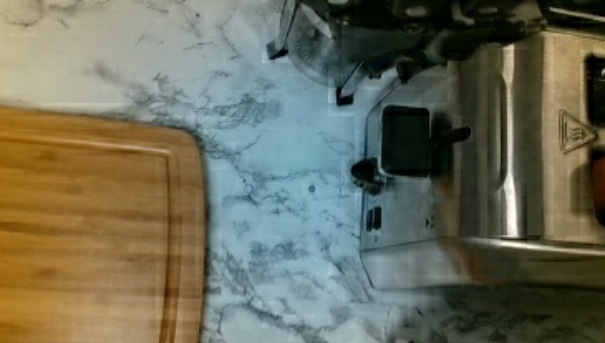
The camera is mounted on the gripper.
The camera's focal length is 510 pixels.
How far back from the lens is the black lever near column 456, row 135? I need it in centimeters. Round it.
27
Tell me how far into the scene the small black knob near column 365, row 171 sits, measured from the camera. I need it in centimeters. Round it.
37
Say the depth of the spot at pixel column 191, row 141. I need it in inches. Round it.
15
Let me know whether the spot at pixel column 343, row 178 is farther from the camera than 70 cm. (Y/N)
N
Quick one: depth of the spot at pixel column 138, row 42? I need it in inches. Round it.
16
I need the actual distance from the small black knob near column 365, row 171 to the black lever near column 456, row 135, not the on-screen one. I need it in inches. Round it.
4
